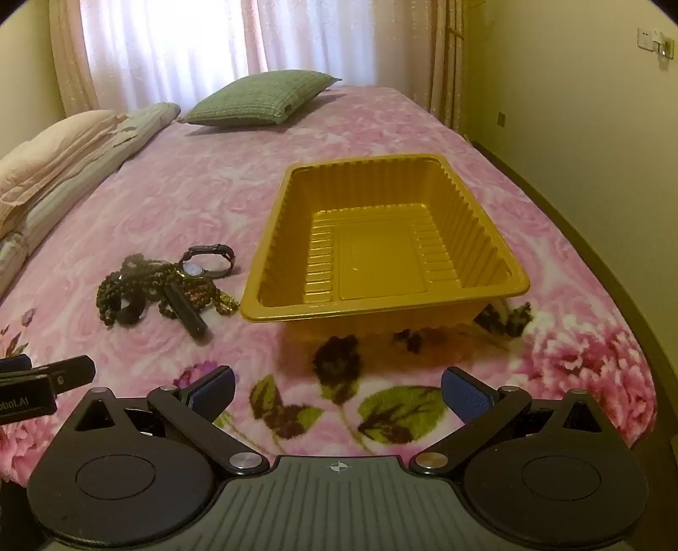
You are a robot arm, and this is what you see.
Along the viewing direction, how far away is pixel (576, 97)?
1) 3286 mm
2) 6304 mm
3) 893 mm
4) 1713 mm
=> 3
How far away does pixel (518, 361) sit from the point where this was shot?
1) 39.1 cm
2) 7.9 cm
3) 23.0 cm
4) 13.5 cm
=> 3
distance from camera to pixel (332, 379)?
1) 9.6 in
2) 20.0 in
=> 1
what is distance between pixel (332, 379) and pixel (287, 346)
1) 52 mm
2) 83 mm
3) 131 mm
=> 1
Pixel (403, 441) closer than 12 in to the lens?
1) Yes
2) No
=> 1
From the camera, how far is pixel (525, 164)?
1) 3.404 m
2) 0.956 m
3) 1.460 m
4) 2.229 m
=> 3
